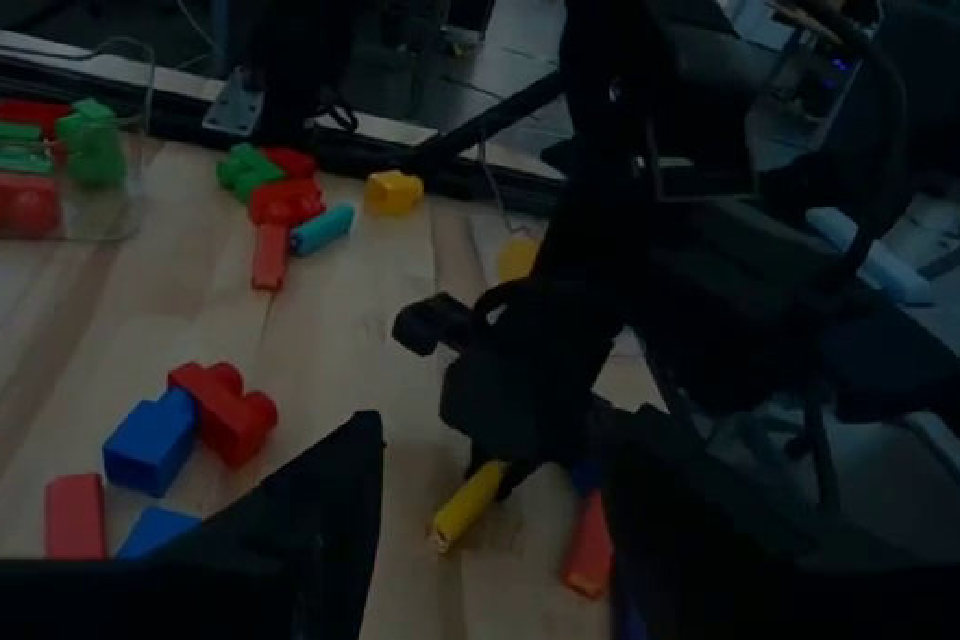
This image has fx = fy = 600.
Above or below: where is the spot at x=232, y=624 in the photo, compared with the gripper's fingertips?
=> below
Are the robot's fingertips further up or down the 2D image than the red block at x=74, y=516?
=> up
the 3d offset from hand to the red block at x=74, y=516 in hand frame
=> 19.3 centimetres left / 12.9 centimetres down / 15.0 centimetres forward
